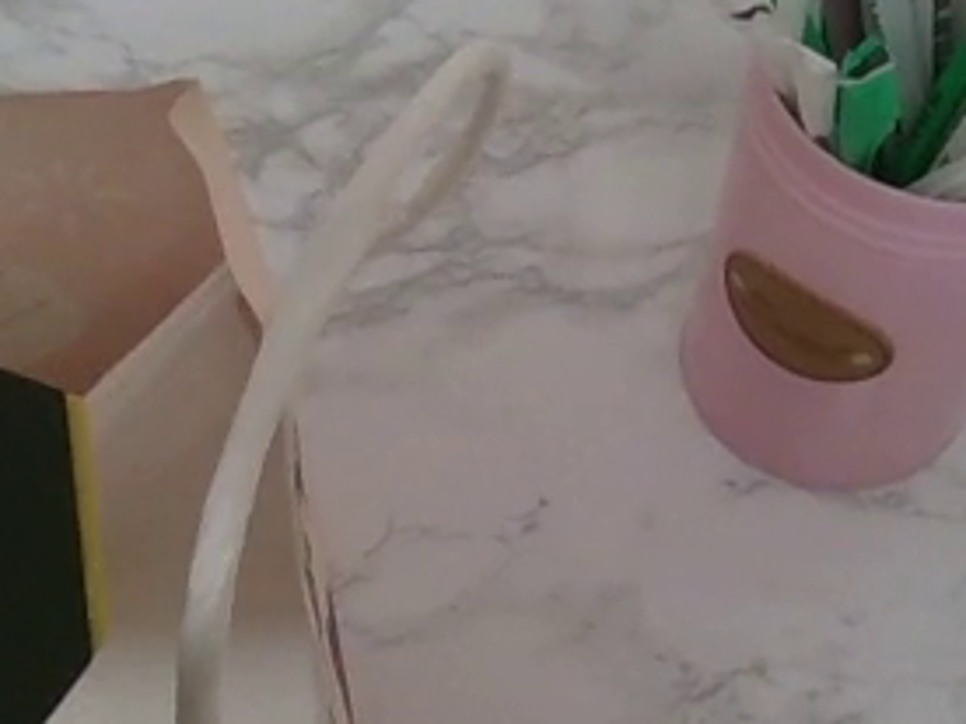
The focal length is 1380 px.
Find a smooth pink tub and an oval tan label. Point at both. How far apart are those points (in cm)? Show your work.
Smooth pink tub: at (859, 309), depth ≈ 39.0 cm
Oval tan label: at (789, 320), depth ≈ 40.9 cm
Offset across the image ≈ 1.5 cm
Depth offset = 40.9 − 39.0 = 1.9 cm
Distance = √(offset across the image² + depth offset²) = √(1.5² + 1.9²) = 2.4 cm
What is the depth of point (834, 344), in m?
0.406
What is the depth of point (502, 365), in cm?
50.9
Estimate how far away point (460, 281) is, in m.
0.526
